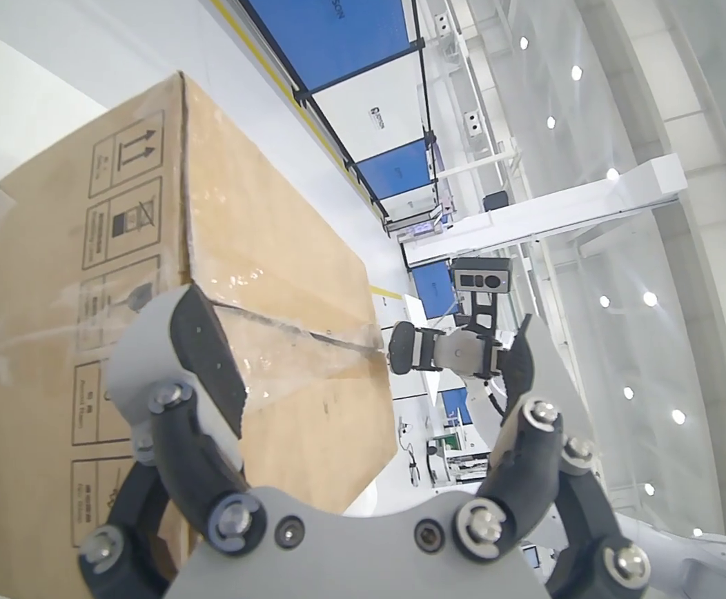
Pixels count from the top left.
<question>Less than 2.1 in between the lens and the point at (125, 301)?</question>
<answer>Nope.</answer>
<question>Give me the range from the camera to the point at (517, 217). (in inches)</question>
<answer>195.0 in.</answer>
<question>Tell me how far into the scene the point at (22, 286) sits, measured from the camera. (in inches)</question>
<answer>5.8 in.</answer>
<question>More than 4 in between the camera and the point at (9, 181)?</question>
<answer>Yep.</answer>
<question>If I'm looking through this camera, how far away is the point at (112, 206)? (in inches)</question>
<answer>5.6 in.</answer>
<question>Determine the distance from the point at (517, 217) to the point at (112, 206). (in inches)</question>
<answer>217.0 in.</answer>
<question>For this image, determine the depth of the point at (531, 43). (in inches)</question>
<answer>213.0 in.</answer>
